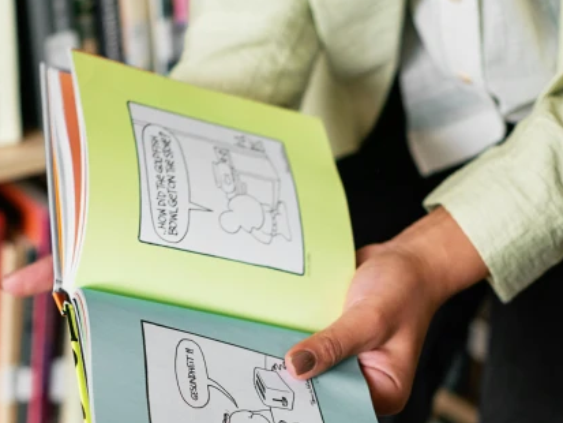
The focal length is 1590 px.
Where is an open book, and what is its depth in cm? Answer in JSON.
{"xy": [206, 324], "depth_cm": 105.1}
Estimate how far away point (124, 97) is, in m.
1.11
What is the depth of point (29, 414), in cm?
154.3
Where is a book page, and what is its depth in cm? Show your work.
Pixel: (209, 201)
Edges: (78, 111), (345, 288)
Apparent size = √((345 − 78)² + (288 − 111)²) = 320 px
Real size ≈ 22.1 cm
Distance = focal length × real size ÷ apparent size = 1590 × 22.1 ÷ 320 = 109.8 cm
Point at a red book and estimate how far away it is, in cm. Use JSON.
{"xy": [41, 306], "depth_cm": 148.5}
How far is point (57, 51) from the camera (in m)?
1.39
